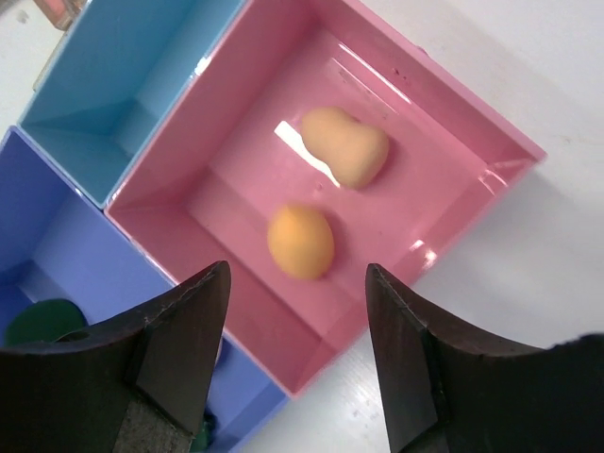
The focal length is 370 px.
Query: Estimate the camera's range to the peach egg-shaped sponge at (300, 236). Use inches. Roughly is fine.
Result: 9 in
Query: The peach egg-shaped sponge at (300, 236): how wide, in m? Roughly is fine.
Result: 0.04 m
